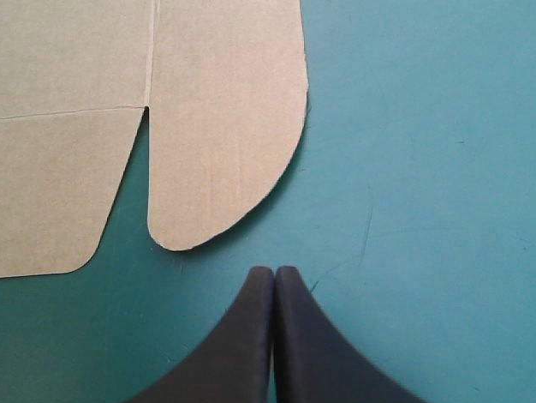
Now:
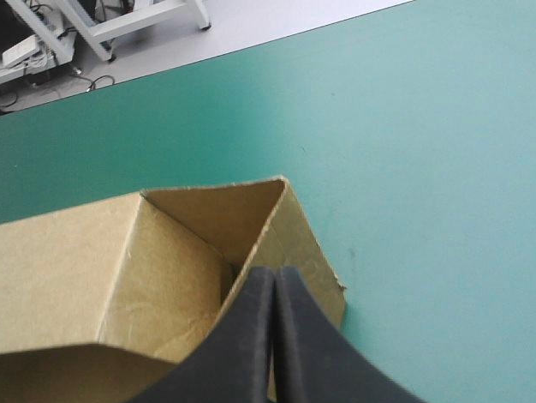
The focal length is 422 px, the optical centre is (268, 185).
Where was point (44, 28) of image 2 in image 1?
out of view
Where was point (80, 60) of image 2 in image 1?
out of view
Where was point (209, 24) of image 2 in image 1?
out of view
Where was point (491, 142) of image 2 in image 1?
out of view
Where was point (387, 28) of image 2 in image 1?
out of view
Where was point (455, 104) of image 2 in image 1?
out of view
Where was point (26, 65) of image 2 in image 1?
out of view
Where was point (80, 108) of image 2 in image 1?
out of view
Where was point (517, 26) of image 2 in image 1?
out of view
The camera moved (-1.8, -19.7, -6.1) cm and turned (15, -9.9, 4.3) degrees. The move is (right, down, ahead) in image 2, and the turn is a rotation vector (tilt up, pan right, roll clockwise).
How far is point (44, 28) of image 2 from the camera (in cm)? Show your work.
Same point in image 1: out of view, so can't triangulate
Depth ≈ 172.3 cm
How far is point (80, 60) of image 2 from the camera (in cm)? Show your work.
Same point in image 1: out of view, so can't triangulate
Depth ≈ 199.2 cm
